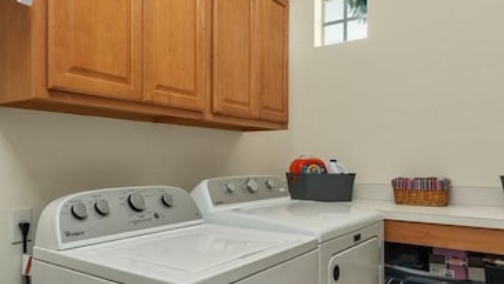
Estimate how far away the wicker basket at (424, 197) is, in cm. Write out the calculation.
Opposite edges: (394, 197), (449, 198)
Real size ≈ 29.4 cm
Size in pixels = √((449 - 394)² + (198 - 197)²) = 55 px
Focal length ≈ 400 px
Distance from the camera = focal length · real size / size in pixels = 400 · 29.4 / 55 = 213.8 cm
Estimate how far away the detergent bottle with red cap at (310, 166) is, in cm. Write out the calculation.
Opposite edges: (288, 167), (327, 166)
Real size ≈ 22.9 cm
Size in pixels = √((327 - 288)² + (167 - 166)²) = 39 px
Distance from the camera = focal length · real size / size in pixels = 400 · 22.9 / 39 = 234.9 cm
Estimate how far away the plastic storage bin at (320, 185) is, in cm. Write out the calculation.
Opposite edges: (287, 187), (353, 187)
Real size ≈ 36.5 cm
Size in pixels = 353 - 287 = 66 px
Distance from the camera = focal length · real size / size in pixels = 400 · 36.5 / 66 = 221.2 cm
